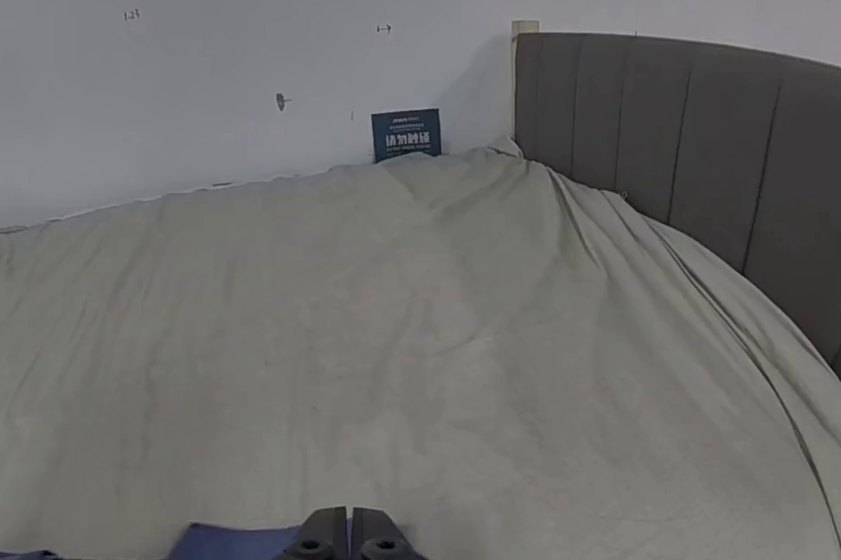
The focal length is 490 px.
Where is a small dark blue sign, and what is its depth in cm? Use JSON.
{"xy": [401, 130], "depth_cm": 119.9}
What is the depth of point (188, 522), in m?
0.335
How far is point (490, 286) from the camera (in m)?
0.565
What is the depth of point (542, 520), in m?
0.310
